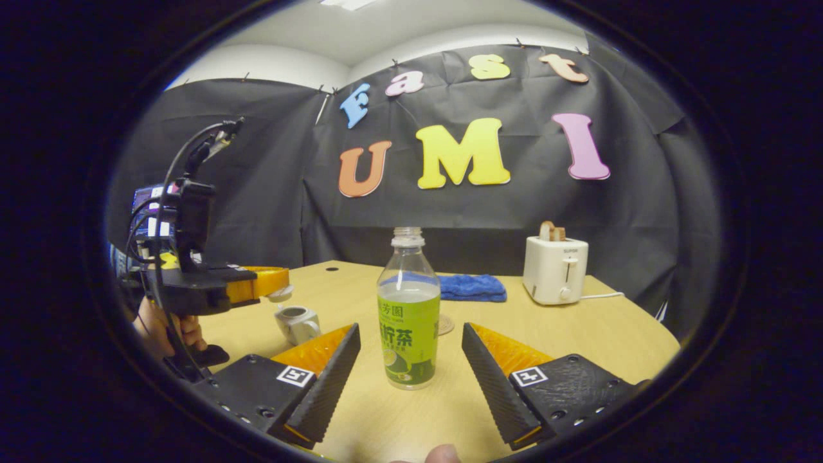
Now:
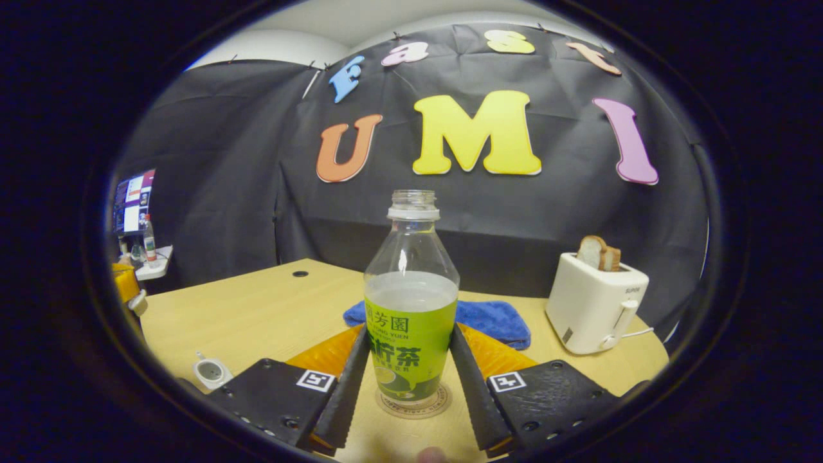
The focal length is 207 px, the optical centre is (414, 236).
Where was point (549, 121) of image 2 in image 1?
[516, 140]
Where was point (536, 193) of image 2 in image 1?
[507, 196]
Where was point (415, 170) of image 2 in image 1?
[419, 185]
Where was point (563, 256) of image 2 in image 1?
[529, 238]
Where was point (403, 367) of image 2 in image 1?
moved
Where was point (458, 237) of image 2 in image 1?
[454, 231]
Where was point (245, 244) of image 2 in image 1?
[275, 249]
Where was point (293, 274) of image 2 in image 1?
[326, 269]
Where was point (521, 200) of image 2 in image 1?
[496, 202]
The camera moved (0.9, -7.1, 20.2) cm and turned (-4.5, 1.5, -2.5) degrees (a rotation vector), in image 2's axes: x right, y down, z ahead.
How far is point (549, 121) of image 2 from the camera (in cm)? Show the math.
Match in image 1: (516, 140)
Lens distortion: too large to triangulate
Depth by eye ≈ 38.1 cm
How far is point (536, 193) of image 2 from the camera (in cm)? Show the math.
Match in image 1: (507, 196)
Lens distortion: too large to triangulate
Depth by eye ≈ 42.7 cm
